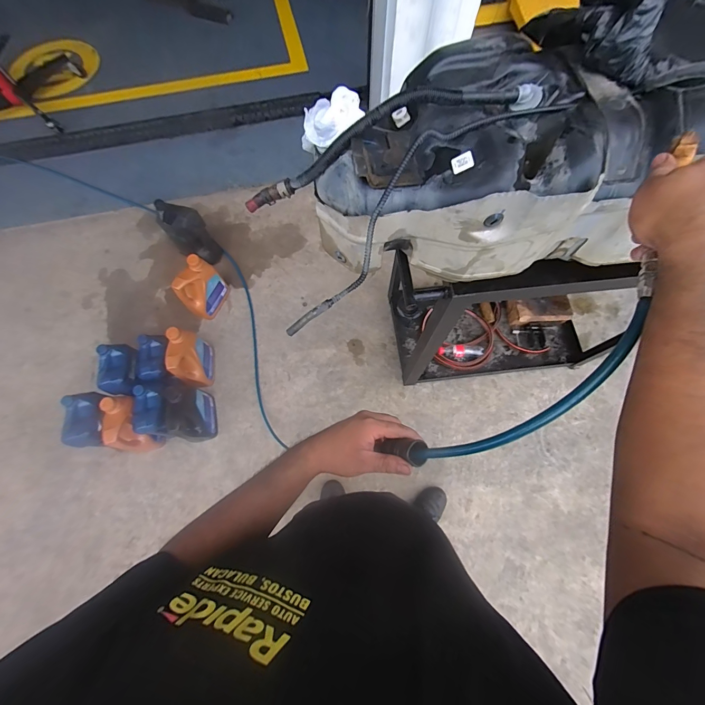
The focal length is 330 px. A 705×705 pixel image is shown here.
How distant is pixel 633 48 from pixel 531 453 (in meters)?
1.280

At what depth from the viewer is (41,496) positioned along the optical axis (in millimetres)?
1422

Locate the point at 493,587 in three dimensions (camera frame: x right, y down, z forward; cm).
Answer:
(53.6, 89.3, 125.2)

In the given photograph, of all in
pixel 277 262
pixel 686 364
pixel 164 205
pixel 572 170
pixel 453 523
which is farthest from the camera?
pixel 277 262

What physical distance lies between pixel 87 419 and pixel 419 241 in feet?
4.506

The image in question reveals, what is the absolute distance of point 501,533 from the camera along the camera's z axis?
1.319m

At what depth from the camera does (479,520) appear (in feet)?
4.407

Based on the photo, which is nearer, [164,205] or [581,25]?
[581,25]

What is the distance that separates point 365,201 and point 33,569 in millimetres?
2054

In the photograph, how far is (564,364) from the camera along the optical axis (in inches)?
57.71

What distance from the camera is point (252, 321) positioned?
1.641 meters

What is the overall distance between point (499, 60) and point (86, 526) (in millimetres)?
2080

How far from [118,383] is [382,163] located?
1266 millimetres

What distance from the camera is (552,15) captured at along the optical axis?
1.894ft

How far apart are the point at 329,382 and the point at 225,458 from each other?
56.9 cm

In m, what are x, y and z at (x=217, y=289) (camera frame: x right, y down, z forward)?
(-0.651, -0.305, 1.591)

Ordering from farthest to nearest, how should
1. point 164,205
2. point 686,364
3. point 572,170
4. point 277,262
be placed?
1. point 277,262
2. point 164,205
3. point 572,170
4. point 686,364

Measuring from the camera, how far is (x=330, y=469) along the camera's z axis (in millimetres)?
423

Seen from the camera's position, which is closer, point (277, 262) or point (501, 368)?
point (501, 368)

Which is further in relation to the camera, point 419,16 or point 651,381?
point 419,16

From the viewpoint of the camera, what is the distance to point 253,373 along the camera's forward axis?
155.2 centimetres

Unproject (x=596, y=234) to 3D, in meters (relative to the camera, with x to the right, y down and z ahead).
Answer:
(0.470, -0.227, 0.635)

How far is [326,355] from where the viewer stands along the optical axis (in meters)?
1.577
